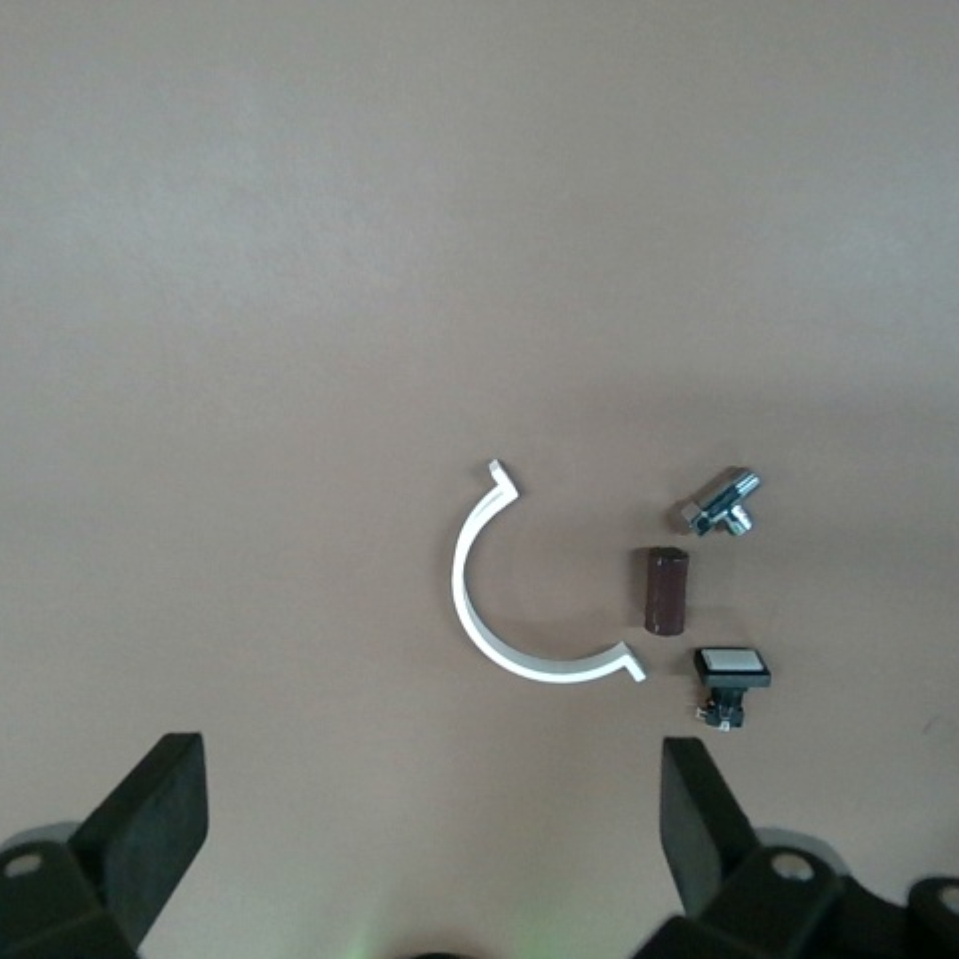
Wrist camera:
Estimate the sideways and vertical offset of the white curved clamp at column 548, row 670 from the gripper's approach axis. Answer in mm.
right: 60, down: 113
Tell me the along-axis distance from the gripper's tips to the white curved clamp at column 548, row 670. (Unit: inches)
16.3
